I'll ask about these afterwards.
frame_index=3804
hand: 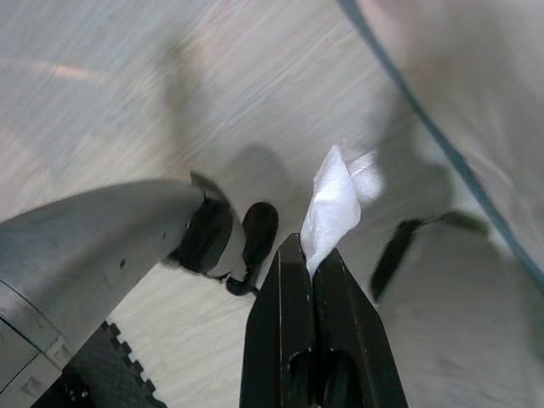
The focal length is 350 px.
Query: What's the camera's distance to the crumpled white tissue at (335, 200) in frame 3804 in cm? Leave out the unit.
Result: 7.7
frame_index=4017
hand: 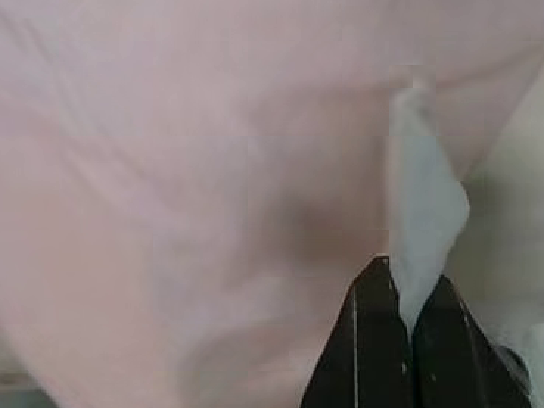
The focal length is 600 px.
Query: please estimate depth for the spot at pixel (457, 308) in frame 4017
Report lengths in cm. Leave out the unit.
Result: 7.9
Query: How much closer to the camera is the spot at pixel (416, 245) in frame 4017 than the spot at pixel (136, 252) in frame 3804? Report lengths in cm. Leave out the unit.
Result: 15.8
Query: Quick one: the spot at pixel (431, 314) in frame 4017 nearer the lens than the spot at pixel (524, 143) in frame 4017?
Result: yep
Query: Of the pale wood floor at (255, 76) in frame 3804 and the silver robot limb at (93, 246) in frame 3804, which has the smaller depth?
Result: silver robot limb
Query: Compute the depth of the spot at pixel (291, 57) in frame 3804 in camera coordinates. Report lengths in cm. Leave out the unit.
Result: 59.5
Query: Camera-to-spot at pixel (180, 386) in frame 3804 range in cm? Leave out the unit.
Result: 72.8
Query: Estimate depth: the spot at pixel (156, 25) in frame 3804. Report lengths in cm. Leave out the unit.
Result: 66.3
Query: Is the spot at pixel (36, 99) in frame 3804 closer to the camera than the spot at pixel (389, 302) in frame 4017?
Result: nope
